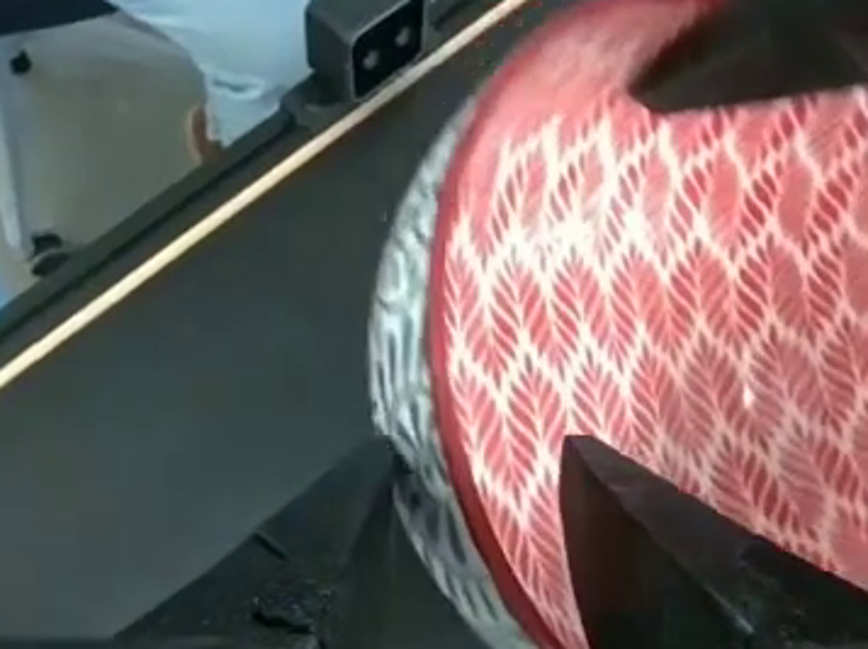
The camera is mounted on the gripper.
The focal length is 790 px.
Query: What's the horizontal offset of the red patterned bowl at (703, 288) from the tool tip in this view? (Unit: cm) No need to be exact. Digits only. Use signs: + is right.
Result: 5
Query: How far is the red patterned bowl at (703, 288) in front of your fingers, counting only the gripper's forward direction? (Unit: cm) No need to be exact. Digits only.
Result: 7
